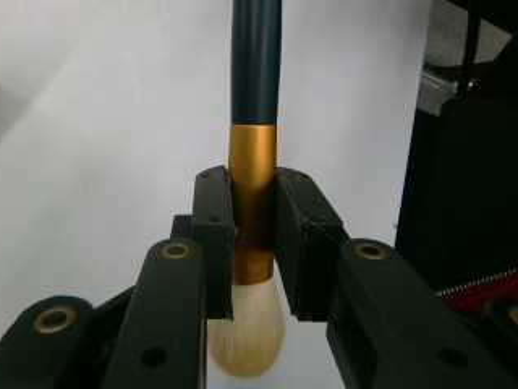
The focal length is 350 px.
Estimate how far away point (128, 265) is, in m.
0.194
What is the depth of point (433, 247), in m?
0.231
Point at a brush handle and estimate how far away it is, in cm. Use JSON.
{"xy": [256, 20], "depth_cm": 7.7}
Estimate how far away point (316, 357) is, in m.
0.194
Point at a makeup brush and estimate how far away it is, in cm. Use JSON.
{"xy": [245, 339], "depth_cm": 9.3}
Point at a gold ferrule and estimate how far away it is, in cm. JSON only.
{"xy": [251, 164], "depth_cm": 8.5}
